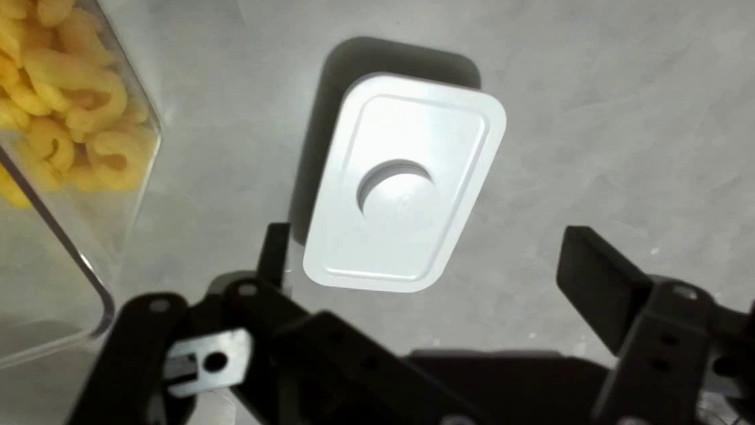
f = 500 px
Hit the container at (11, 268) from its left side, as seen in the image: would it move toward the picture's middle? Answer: yes
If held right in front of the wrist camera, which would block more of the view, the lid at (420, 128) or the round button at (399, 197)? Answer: the lid
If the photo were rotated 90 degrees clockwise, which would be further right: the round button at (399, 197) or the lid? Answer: the lid
